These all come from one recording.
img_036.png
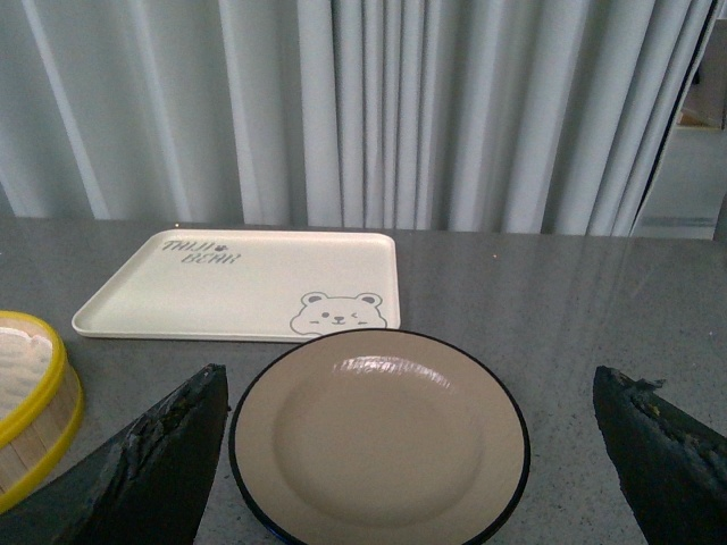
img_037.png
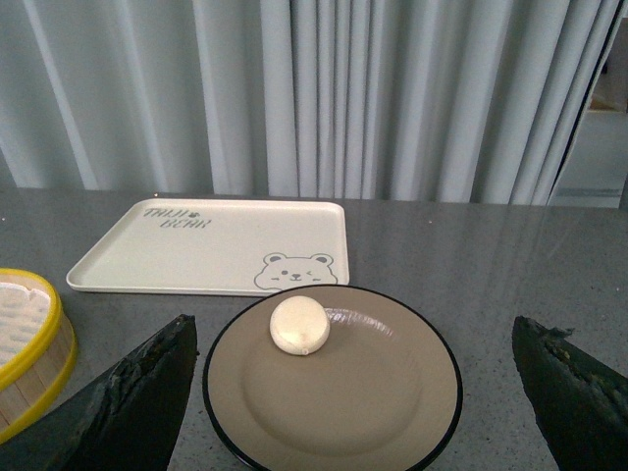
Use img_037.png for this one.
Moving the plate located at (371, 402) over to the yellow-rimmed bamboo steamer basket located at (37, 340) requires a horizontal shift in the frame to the left.
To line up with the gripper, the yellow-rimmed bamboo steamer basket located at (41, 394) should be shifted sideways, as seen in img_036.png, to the right.
